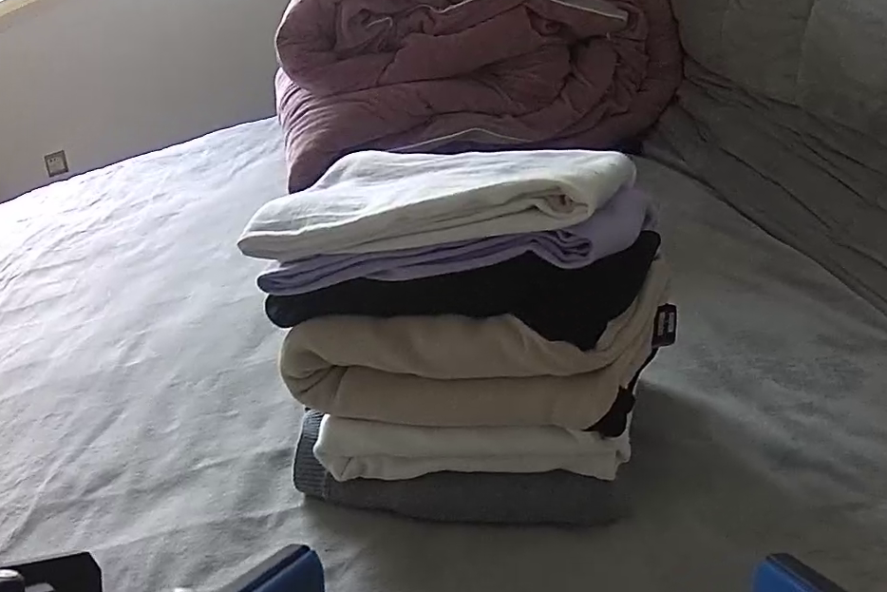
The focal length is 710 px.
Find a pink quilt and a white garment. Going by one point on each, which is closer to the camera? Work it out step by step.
Pink quilt: pixel (403, 45), depth ≈ 75.9 cm
White garment: pixel (350, 448), depth ≈ 38.5 cm
Compare the depths: 38.5 < 75.9
Answer: white garment
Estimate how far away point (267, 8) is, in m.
1.99
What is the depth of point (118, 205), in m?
0.98
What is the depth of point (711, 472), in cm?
40.9
